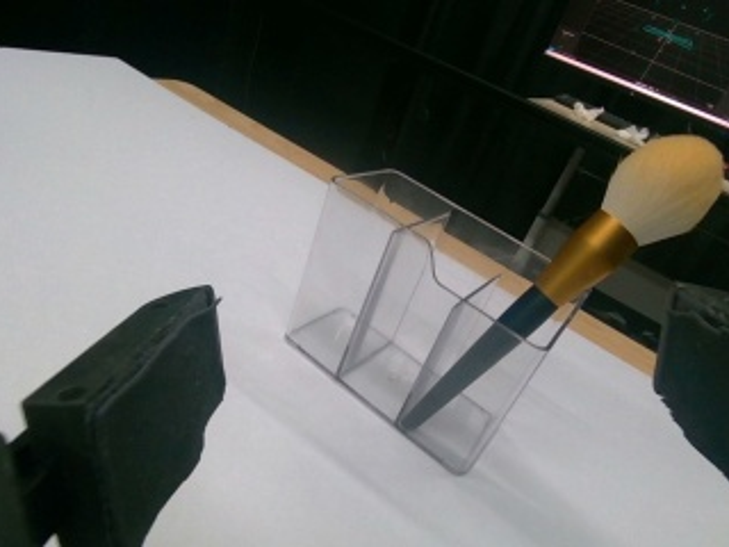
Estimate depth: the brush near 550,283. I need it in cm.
roughly 23.0 centimetres
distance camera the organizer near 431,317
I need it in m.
roughly 0.227 metres
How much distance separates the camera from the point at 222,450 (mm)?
roughly 218 millimetres
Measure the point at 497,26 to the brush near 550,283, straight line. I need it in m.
roughly 1.910 metres
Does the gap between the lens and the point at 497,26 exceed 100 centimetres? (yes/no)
yes
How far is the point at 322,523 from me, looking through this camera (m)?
roughly 0.204 metres
